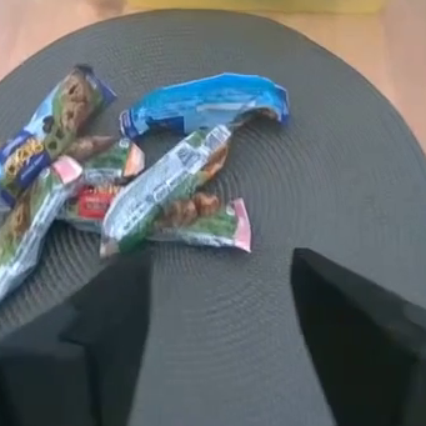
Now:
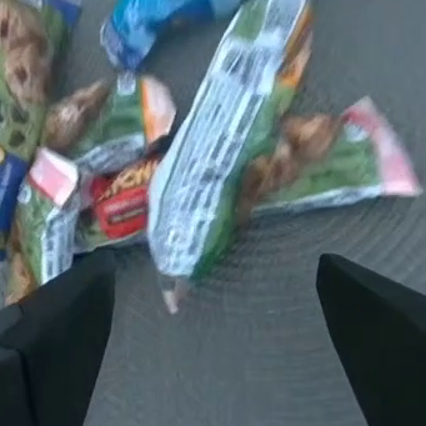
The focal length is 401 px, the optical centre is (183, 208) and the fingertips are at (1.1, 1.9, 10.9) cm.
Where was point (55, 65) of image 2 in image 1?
[88, 119]
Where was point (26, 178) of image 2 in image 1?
[49, 166]
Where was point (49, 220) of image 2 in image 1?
[54, 189]
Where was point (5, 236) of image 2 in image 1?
[20, 192]
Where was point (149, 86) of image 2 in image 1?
[135, 149]
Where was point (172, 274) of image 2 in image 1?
[110, 235]
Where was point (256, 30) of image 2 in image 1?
[200, 144]
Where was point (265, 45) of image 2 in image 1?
[200, 152]
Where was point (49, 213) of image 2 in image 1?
[56, 185]
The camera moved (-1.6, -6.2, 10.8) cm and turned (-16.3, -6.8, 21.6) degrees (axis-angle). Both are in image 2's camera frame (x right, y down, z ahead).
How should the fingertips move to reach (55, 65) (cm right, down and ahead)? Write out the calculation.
Same point in image 1: (88, 119)
Lens distortion: small
Without the rotation = (88, 119) rotated by (16.3, 6.8, -21.6) degrees = (80, 32)
Shift in y = 32 - 65 = -33 px
Pixels from centre = 32 - 208 = -176 px
Depth = (focal length * move down - pixels from centre * move ahead) / shift = (401 * (-6.2) - (-176) * 10.8) / (-33) = (-2486.2 - (-1900.8)) / (-33) = -585.4 / (-33) = 17.7 cm
Right of the camera = (x - centre x) * depth / focal length = (55 - 183) * 17.7 / 401 = -5.6 cm
Down from the camera = (y - centre y) * depth / focal length = (65 - 208) * 17.7 / 401 = -6.3 cm
Offset = (right, down, depth) - fingertips = (-5.6, -6.3, 17.7) - (1.1, 1.9, 10.9) = (-6.7, -8.2, 6.8) cm
Would the fingertips close on that exact spot? no
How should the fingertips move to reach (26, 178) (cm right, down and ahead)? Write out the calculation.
Same point in image 1: (49, 166)
Lens distortion: small
Without the rotation = (49, 166) rotated by (16.3, 6.8, -21.6) degrees = (66, 97)
Shift in y = 97 - 178 = -81 px
Pixels from centre = 97 - 208 = -111 px
Depth = (focal length * move down - pixels from centre * move ahead) / shift = (401 * (-6.2) - (-111) * 10.8) / (-81) = (-2486.2 - (-1198.8)) / (-81) = -1287.4 / (-81) = 15.9 cm
Right of the camera = (x - centre x) * depth / focal length = (26 - 183) * 15.9 / 401 = -6.2 cm
Down from the camera = (y - centre y) * depth / focal length = (178 - 208) * 15.9 / 401 = -1.2 cm
Offset = (right, down, depth) - fingertips = (-6.2, -1.2, 15.9) - (1.1, 1.9, 10.9) = (-7.3, -3.1, 5.0) cm
Would the fingertips close on that exact spot? no
